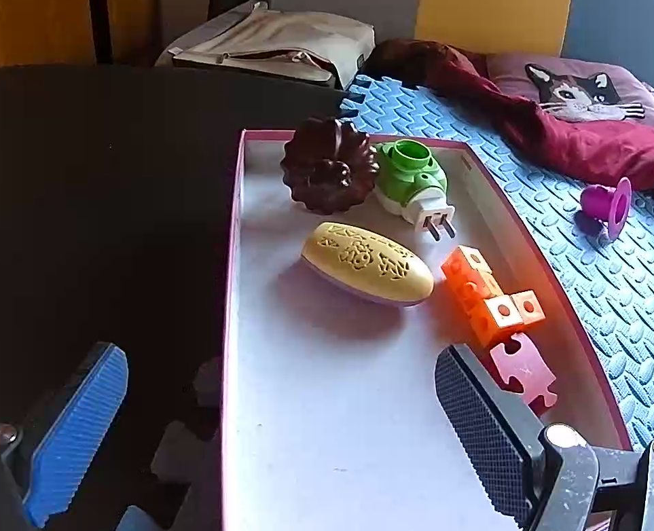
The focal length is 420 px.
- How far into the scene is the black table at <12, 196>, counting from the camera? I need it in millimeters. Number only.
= 285
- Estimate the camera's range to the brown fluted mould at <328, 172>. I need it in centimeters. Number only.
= 23.8
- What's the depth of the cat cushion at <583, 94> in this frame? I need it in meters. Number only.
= 0.684
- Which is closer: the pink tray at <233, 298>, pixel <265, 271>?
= pink tray at <233, 298>
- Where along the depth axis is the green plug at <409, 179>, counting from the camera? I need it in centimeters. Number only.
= 26.8
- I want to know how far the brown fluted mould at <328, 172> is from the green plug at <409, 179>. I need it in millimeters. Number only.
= 62
